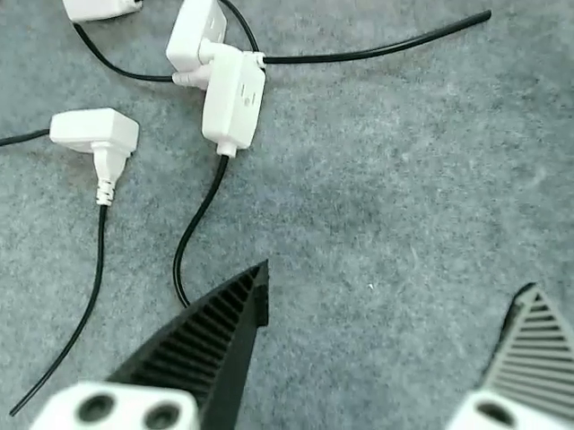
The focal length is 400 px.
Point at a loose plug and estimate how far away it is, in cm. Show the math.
Position in the image: (94, 132)
Opposite edges: (49, 132), (125, 165)
Span in pixels = √((125 - 49)² + (165 - 132)²) = 83 px
Real span ≈ 4.9 cm
Depth = focal length · real span / span in pixels = 400 · 4.9 / 83 = 23.6 cm
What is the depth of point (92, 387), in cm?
7.5
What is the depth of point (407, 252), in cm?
19.9
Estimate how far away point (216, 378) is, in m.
0.09
